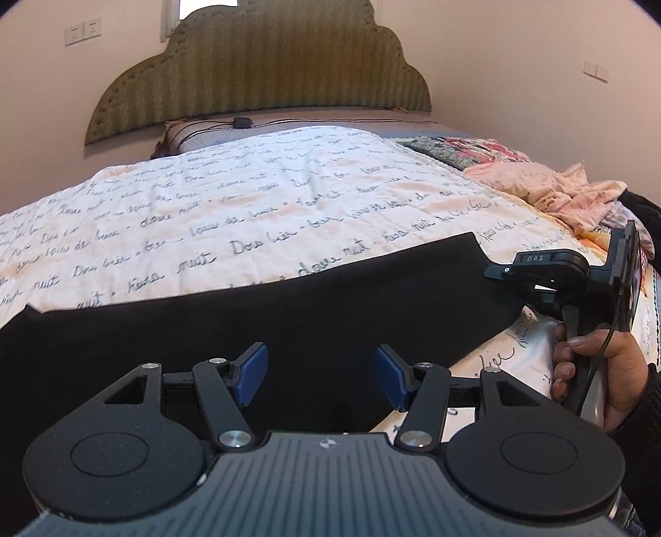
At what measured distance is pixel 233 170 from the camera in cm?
54.2

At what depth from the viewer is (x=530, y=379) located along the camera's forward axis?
0.732ft

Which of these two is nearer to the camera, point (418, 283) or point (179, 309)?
point (179, 309)

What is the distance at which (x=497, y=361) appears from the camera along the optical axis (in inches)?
9.69

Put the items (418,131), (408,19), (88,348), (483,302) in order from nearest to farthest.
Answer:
(88,348) → (483,302) → (418,131) → (408,19)

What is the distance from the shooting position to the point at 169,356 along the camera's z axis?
0.673 ft

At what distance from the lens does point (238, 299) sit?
0.835 feet

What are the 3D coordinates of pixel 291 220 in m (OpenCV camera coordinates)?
(-0.047, -0.076, 0.413)

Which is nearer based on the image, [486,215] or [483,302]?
[483,302]

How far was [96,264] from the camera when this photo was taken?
30.5 centimetres

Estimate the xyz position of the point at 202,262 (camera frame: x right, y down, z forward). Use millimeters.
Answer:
(-139, -16, 325)

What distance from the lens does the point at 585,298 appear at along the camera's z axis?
8.53 inches

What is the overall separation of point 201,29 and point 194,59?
15.8 cm

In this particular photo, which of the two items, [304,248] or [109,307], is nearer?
[109,307]

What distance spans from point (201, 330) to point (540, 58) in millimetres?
2246

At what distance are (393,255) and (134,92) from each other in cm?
135.2

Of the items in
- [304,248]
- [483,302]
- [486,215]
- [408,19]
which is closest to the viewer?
[483,302]

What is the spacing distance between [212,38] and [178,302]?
140.8 centimetres

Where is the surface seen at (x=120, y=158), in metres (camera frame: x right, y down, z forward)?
(-0.957, -0.550, 1.123)

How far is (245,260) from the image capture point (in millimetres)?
333

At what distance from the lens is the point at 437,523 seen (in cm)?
3.7

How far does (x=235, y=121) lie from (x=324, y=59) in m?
0.751

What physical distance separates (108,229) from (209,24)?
124.9cm
